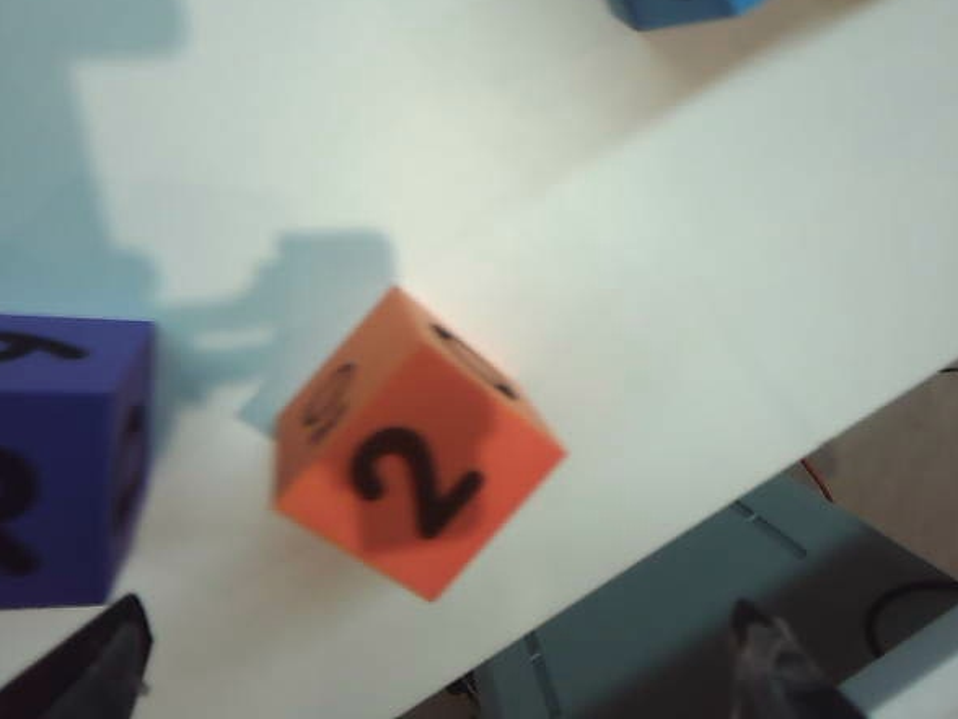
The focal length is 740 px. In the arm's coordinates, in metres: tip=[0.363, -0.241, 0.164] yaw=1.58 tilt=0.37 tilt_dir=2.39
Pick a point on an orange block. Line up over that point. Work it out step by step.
Orange block: at (416, 447)
Spot straight below the gripper: (378, 415)
Offset right in the image ≈ 0.009 m
Offset up in the image ≈ -0.009 m
Image right, in the arm's axes = (cos(yaw), sin(yaw)) = (cos(1.58), sin(1.58)) = (-0.009, 1.000)
Image up, in the arm's axes = (-sin(yaw), cos(yaw)) = (-1.000, -0.009)
Move = offset right × image right + offset up × image up = 0.009 × (-0.009, 1.000) + (-0.009) × (-1.000, -0.009) = (0.009, 0.009) m
Target = tip + move = (0.363, -0.241) + (0.009, 0.009) = (0.372, -0.232) m
Length of the move = √(0.009² + 0.009²) = 0.013 m
Lined up before moving (within 0.02 m)? 0.013 < 0.02, so yes
